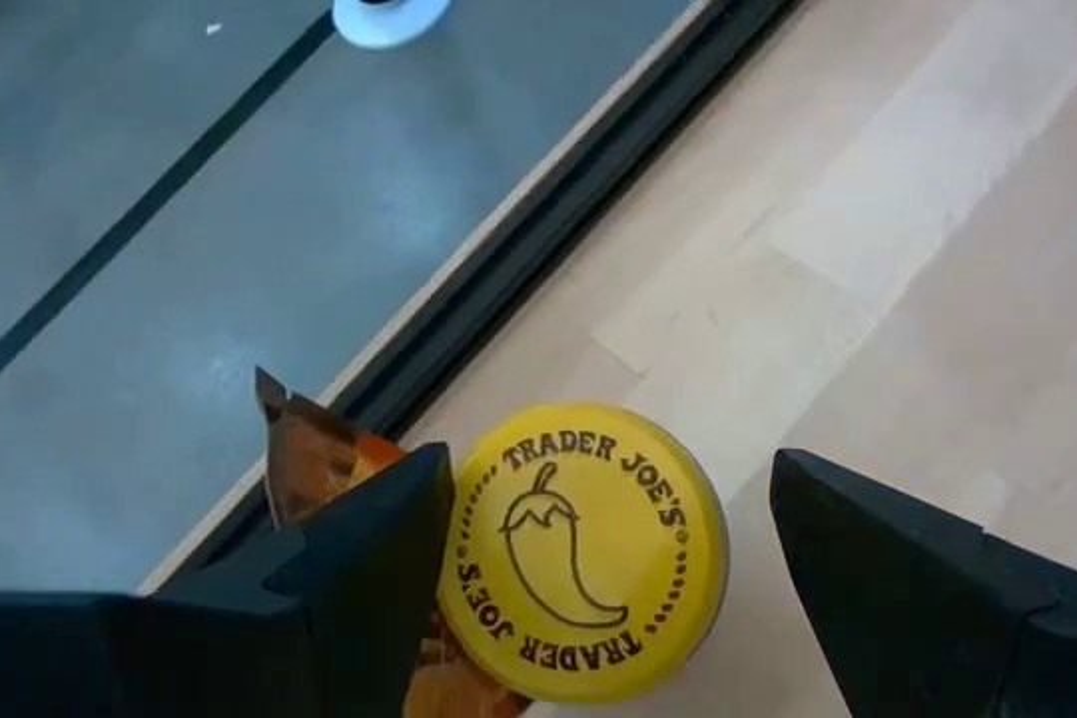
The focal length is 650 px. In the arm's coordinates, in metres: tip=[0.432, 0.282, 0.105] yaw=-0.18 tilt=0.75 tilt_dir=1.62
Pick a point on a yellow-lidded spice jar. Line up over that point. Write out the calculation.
Yellow-lidded spice jar: at (575, 549)
Going straight down, the gripper lands at: (592, 477)
Error right in the image: about -0.002 m
Error up in the image: about -0.013 m
Image right, in the arm's axes = (cos(yaw), sin(yaw)) = (cos(-0.18), sin(-0.18)) = (0.984, -0.179)
Image up, in the arm's axes = (-sin(yaw), cos(yaw)) = (0.179, 0.984)
Move = error right * image right + error up * image up = -0.002 * (0.984, -0.179) + (-0.013) * (0.179, 0.984) = (-0.004, -0.012) m
New position = tip + move = (0.432, 0.282) + (-0.004, -0.012) = (0.428, 0.270) m
Distance to move = sqrt((-0.004)^2 + (-0.012)^2) = 0.013 m
Lined up before moving (within 0.02 m)? 0.013 < 0.02, so yes
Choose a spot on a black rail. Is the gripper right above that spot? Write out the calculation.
Black rail: at (547, 220)
Going straight down, the gripper lands at: (592, 477)
Error right in the image: about -0.022 m
Error up in the image: about 0.110 m
Image right, in the arm's axes = (cos(yaw), sin(yaw)) = (cos(-0.18), sin(-0.18)) = (0.984, -0.179)
Image up, in the arm's axes = (-sin(yaw), cos(yaw)) = (0.179, 0.984)
Move = error right * image right + error up * image up = -0.022 * (0.984, -0.179) + 0.110 * (0.179, 0.984) = (-0.002, 0.112) m
New position = tip + move = (0.432, 0.282) + (-0.002, 0.112) = (0.430, 0.394) m
Distance to move = sqrt((-0.002)^2 + 0.112^2) = 0.112 m
Lined up (within 0.02 m)? 0.112 >= 0.02, so no
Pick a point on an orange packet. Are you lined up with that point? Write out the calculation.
Orange packet: at (320, 459)
Going straight down, the gripper lands at: (592, 477)
Error right in the image: about -0.056 m
Error up in the image: about 0.008 m
Image right, in the arm's axes = (cos(yaw), sin(yaw)) = (cos(-0.18), sin(-0.18)) = (0.984, -0.179)
Image up, in the arm's axes = (-sin(yaw), cos(yaw)) = (0.179, 0.984)
Move = error right * image right + error up * image up = -0.056 * (0.984, -0.179) + 0.008 * (0.179, 0.984) = (-0.054, 0.018) m
New position = tip + move = (0.432, 0.282) + (-0.054, 0.018) = (0.378, 0.300) m
Distance to move = sqrt((-0.054)^2 + 0.018^2) = 0.057 m
Lined up (within 0.02 m)? 0.057 >= 0.02, so no
